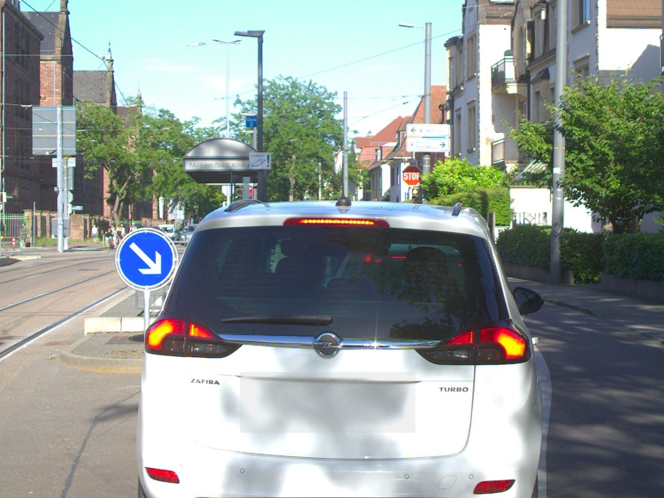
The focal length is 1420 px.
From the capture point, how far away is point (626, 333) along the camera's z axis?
2104 cm

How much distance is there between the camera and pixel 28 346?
1785cm

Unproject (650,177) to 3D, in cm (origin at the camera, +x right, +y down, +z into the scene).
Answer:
(688, -154, 3076)

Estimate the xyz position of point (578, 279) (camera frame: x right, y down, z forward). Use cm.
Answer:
(598, 74, 3454)

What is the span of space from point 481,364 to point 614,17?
45438 millimetres

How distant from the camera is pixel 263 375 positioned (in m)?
5.86

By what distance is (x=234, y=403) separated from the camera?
587 cm

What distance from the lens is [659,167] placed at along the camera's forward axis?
30.5 metres

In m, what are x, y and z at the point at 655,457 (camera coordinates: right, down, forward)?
(2.24, 1.43, 9.86)

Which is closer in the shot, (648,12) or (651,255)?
(651,255)

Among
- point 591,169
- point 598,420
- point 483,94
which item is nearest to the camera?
point 598,420

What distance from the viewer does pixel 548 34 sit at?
205 feet

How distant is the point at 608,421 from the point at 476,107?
6078 cm

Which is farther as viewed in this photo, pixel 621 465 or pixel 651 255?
pixel 651 255

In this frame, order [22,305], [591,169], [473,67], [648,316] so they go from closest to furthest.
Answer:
1. [648,316]
2. [22,305]
3. [591,169]
4. [473,67]

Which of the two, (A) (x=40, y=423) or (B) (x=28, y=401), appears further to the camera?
(B) (x=28, y=401)

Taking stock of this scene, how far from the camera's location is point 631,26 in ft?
163

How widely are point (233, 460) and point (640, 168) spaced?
25848 millimetres

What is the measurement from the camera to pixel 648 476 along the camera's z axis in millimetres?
9096

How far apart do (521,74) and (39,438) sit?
55.3m

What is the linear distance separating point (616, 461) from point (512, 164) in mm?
55975

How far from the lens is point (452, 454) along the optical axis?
19.0ft

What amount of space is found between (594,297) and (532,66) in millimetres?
38236
